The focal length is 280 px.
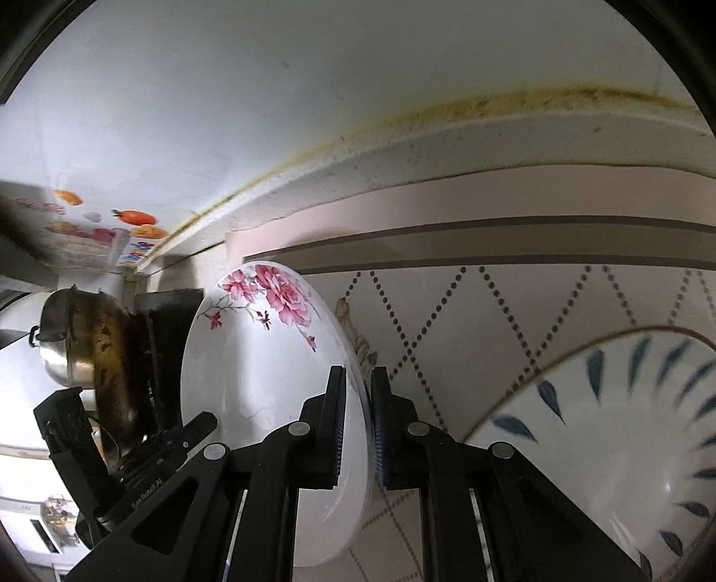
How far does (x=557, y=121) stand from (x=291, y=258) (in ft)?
0.672

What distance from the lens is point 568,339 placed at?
0.100m

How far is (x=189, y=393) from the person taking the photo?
0.212 m

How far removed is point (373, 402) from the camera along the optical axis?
9.6cm

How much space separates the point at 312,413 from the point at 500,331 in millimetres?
96

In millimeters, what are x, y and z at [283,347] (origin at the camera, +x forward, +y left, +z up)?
(180, 48, -29)

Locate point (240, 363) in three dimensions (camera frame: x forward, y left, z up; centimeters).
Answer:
(20.4, 9.2, -4.7)

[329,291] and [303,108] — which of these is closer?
[303,108]

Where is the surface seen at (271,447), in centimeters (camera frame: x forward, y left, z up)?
(6.5, 2.3, -3.8)

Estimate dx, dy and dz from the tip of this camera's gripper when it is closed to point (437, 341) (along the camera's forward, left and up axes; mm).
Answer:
(13, -43, 17)

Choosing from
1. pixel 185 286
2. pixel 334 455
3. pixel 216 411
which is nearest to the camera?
pixel 334 455

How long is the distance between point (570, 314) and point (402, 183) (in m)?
0.119

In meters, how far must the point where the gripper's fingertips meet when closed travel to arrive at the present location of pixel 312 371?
0.046

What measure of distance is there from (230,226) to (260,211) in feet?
0.189

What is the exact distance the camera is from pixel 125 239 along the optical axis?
1.075 feet

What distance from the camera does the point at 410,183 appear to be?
15.6 cm

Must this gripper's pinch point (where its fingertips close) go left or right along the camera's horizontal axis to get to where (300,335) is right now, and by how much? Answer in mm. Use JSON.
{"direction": "left", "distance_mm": 35}

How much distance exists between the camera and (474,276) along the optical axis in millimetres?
133

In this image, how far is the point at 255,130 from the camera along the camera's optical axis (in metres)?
0.125

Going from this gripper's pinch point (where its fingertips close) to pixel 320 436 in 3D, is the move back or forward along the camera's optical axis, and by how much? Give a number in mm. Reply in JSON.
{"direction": "back", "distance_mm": 54}

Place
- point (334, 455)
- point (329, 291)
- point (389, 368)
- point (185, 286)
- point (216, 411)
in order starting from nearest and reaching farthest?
point (334, 455)
point (389, 368)
point (329, 291)
point (216, 411)
point (185, 286)

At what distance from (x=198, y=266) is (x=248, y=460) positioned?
361 millimetres

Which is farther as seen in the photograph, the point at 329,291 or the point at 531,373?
the point at 329,291

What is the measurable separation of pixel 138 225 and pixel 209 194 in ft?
0.543

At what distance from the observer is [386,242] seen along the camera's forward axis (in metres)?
0.166

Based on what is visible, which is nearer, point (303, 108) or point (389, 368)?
point (303, 108)

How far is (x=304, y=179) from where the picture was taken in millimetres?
164
